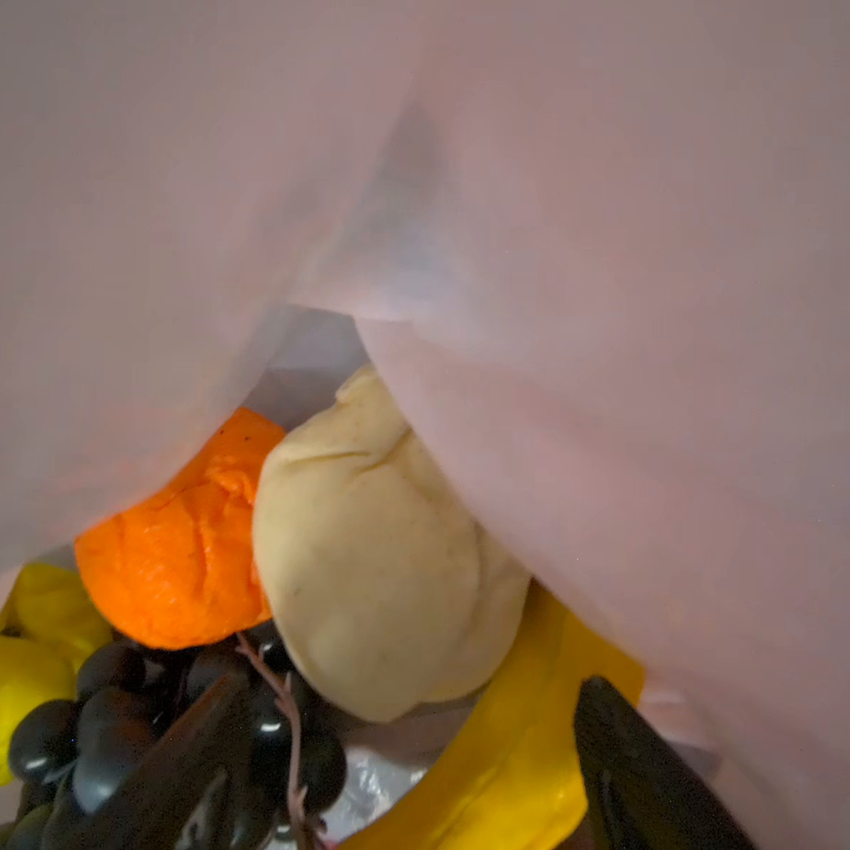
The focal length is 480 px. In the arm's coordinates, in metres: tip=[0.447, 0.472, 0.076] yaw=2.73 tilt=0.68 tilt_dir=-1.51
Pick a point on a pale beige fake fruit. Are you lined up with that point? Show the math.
Pale beige fake fruit: pixel (394, 588)
Going straight down, the gripper lands at: (423, 680)
Error right in the image ≈ -0.005 m
Error up in the image ≈ 0.019 m
Image right, in the arm's axes = (cos(yaw), sin(yaw)) = (cos(2.73), sin(2.73)) = (-0.916, 0.400)
Image up, in the arm's axes = (-sin(yaw), cos(yaw)) = (-0.400, -0.916)
Move = error right × image right + error up × image up = -0.005 × (-0.916, 0.400) + 0.019 × (-0.400, -0.916) = (-0.003, -0.019) m
Target = tip + move = (0.447, 0.472) + (-0.003, -0.019) = (0.444, 0.453) m
Length of the move = √((-0.003)² + (-0.019)²) = 0.019 m
Lined up (within 0.02 m)? 0.019 < 0.02, so yes
